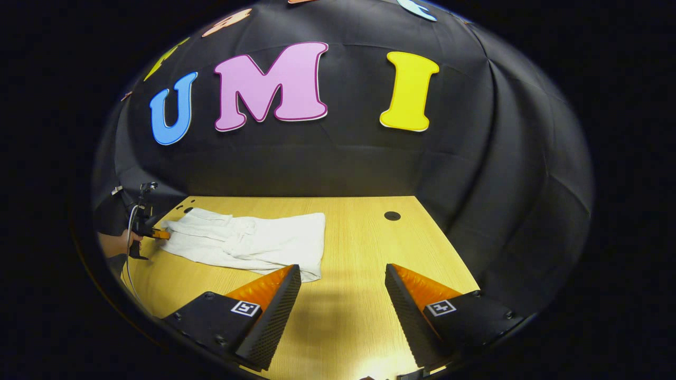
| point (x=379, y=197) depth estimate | 25.5 in. |
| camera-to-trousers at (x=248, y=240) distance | 16.0 in. |
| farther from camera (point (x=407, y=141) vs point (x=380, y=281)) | Point (x=407, y=141). |
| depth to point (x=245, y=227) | 18.2 in. |
